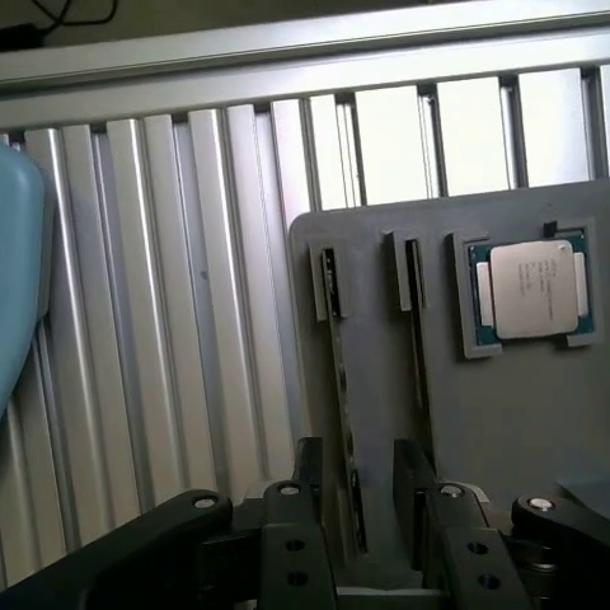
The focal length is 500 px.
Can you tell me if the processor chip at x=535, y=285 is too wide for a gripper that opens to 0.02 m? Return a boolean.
true
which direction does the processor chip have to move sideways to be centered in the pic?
left
